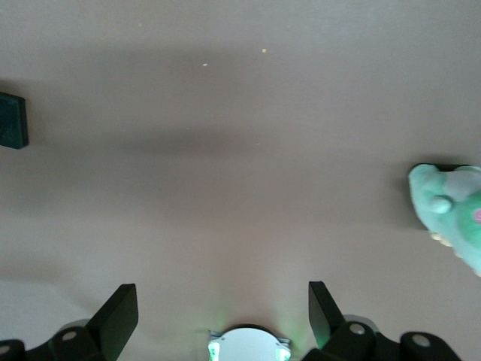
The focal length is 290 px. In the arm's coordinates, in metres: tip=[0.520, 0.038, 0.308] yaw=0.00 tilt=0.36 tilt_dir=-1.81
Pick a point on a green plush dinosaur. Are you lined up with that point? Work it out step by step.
Green plush dinosaur: at (446, 197)
Spot straight below the gripper: (251, 128)
Gap right in the picture: about 0.263 m
Gap up in the picture: about -0.064 m
Picture right, in the arm's axes = (cos(yaw), sin(yaw)) = (cos(0.00), sin(0.00)) = (1.000, 0.000)
Picture up, in the arm's axes = (-sin(yaw), cos(yaw)) = (0.000, 1.000)
Move = gap right * picture right + gap up * picture up = 0.263 * (1.000, 0.000) + (-0.064) * (0.000, 1.000) = (0.263, -0.064) m
Target = tip + move = (0.520, 0.038) + (0.263, -0.064) = (0.783, -0.026) m
Distance to move = sqrt(0.263^2 + (-0.064)^2) = 0.271 m
Lined up (within 0.02 m)? 0.271 >= 0.02, so no
